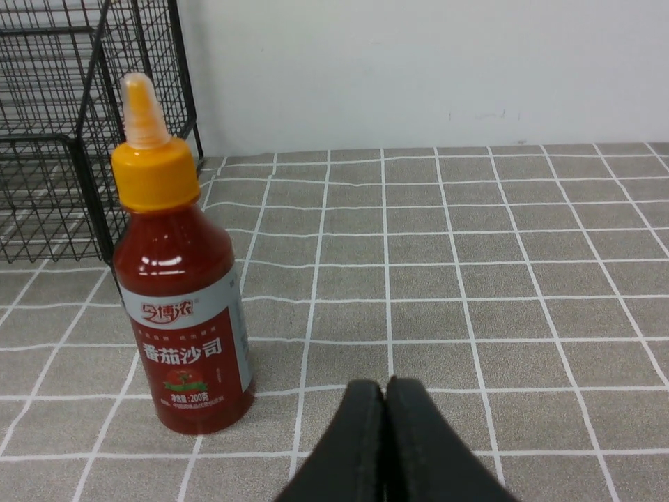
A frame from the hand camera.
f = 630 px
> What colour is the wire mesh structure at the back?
The wire mesh structure is black.
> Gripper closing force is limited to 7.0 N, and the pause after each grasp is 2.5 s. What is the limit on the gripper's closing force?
The gripper's closing force is limited to 7.0 N.
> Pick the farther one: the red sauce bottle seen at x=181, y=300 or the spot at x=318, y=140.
spot at x=318, y=140
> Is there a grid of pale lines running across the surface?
Yes, there is.
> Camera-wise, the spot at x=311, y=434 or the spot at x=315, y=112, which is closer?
spot at x=311, y=434
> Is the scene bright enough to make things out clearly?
Yes, it's well lit.
